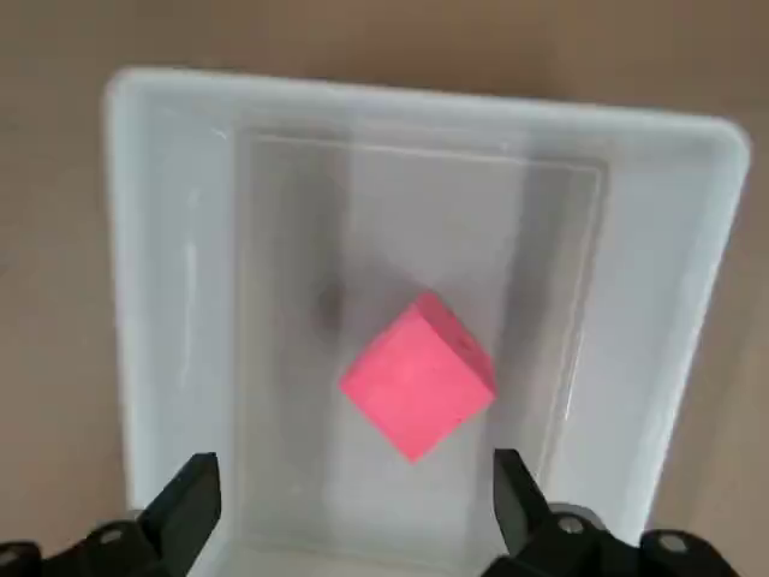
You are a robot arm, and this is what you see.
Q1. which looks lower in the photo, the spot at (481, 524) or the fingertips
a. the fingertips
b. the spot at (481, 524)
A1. b.

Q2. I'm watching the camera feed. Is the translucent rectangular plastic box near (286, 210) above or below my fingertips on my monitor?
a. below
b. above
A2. b.

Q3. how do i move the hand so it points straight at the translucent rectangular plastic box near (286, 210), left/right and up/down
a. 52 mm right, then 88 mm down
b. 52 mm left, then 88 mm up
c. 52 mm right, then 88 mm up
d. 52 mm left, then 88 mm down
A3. b.

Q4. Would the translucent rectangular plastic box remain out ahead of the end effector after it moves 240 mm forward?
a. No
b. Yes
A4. a.

